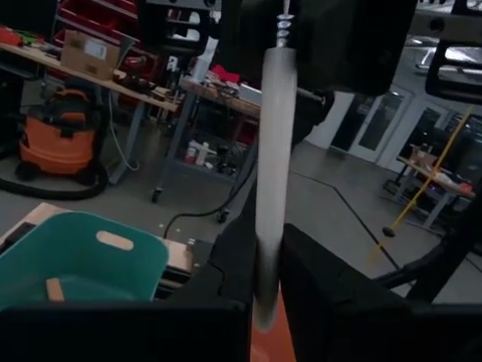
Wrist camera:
(1) Compute the depth of the white handle in camera coordinates.
Solution: About 98 mm
(2) Determine the length of the white handle.
Solution: About 85 mm
